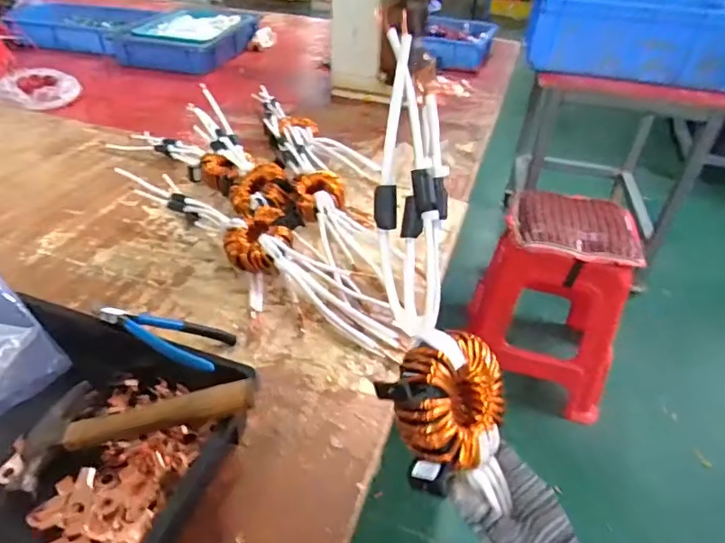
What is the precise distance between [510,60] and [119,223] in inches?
63.69

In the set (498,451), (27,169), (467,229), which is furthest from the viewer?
(467,229)

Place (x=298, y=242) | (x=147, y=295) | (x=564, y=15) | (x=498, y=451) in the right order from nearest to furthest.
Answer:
1. (x=498, y=451)
2. (x=147, y=295)
3. (x=298, y=242)
4. (x=564, y=15)

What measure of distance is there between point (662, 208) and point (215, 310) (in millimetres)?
1495

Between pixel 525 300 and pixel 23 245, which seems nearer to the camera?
pixel 23 245

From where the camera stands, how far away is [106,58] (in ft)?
4.463

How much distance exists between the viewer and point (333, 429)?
19.83 inches

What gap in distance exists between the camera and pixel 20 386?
50.0 centimetres

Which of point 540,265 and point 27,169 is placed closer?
point 27,169

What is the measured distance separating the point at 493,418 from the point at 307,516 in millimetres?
186

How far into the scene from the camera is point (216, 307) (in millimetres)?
625

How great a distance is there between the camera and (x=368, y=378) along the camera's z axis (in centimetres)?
55.0

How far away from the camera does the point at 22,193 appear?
2.638ft

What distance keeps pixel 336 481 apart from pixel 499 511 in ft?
0.517

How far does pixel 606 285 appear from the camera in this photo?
1.159 metres

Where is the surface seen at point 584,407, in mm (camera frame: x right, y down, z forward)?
(556, 341, 1311)

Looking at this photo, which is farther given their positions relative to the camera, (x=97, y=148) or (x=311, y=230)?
(x=97, y=148)

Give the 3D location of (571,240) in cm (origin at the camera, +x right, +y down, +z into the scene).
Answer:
(46.7, -6.9, 116.9)

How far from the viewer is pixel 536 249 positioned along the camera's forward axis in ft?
3.867

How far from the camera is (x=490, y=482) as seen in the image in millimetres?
370

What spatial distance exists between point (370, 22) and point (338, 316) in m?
0.821

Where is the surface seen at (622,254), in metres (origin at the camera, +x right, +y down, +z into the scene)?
(0.562, -0.037, 1.134)

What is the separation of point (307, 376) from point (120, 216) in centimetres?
42.3
